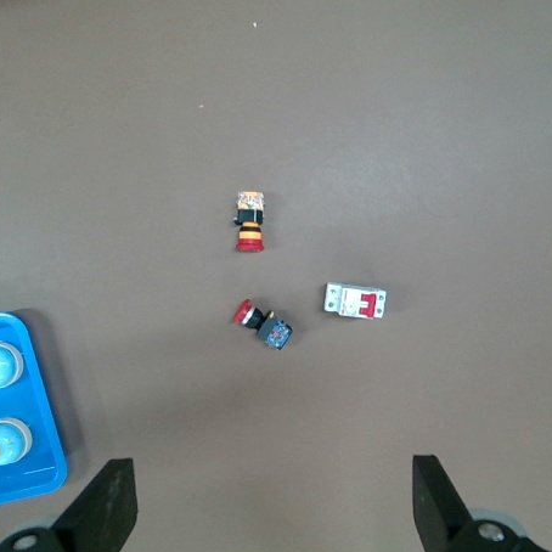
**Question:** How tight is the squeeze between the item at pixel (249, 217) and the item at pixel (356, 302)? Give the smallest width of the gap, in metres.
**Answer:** around 0.098 meters

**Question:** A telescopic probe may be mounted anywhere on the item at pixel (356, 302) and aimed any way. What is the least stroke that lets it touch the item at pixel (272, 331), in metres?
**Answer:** around 0.052 meters

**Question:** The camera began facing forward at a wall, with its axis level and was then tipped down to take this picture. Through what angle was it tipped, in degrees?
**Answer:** around 85°

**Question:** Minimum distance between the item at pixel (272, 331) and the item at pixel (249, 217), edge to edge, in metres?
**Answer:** around 0.065 meters

